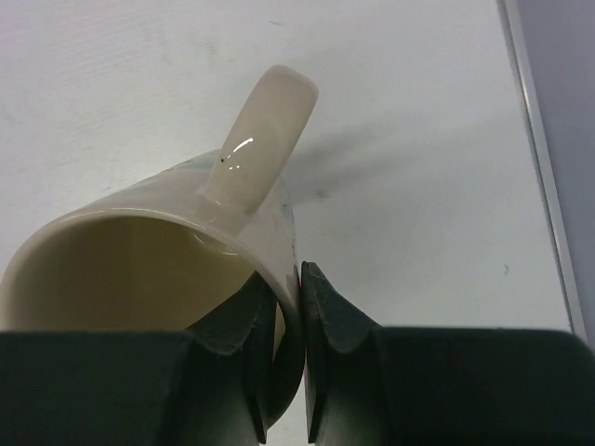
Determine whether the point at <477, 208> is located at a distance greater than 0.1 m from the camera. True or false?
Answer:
true
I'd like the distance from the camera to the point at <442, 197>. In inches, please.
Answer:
roughly 12.0 in
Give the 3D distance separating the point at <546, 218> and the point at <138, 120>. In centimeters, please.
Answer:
roughly 34.9 cm
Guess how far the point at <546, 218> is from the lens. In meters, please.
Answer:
roughly 0.313 m
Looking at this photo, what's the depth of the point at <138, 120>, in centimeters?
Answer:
roughly 28.3 cm
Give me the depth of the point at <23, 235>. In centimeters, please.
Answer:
roughly 28.5 cm
